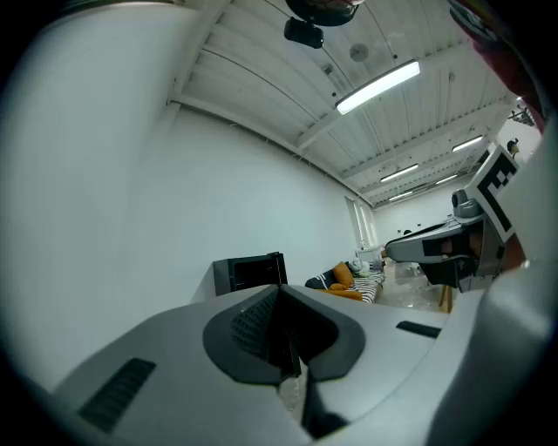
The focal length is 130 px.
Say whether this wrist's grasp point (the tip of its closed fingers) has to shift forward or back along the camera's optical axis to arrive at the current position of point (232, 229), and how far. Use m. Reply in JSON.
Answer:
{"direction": "forward", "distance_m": 1.202}

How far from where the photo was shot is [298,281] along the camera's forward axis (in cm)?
172.2

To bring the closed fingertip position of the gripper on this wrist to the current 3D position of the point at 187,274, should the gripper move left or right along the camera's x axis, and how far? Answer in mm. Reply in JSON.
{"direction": "left", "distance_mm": 751}

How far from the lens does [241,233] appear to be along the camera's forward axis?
1.368 m

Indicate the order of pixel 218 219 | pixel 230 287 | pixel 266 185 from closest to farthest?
1. pixel 230 287
2. pixel 218 219
3. pixel 266 185

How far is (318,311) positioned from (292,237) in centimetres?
183.5

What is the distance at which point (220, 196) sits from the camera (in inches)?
51.81

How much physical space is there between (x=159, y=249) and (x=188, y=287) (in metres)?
0.379

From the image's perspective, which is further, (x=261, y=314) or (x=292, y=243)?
(x=292, y=243)

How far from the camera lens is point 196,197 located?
3.727ft

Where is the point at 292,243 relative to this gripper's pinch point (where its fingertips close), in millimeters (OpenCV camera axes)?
(190, 244, 1749)

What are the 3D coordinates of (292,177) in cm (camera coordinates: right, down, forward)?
(25.1, -82.7, 230.4)

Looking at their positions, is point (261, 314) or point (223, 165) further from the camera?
point (223, 165)

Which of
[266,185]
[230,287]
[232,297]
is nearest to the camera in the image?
[232,297]

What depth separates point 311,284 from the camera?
1.772m

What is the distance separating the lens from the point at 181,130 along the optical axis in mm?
1133

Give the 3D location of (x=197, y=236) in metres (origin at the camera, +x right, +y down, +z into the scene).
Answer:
(-0.717, 0.122, 1.055)

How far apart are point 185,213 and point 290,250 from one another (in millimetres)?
1339

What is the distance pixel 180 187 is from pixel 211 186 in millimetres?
310

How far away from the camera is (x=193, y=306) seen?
0.212 ft

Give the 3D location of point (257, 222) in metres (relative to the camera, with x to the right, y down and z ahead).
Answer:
(-0.252, -0.002, 1.560)

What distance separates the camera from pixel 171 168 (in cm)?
100.4

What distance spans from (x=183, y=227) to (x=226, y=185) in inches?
26.12

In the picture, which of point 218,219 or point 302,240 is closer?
point 218,219

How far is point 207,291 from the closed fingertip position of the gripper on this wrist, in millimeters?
1186

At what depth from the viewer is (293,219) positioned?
6.575 feet

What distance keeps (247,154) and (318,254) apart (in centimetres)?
196.6
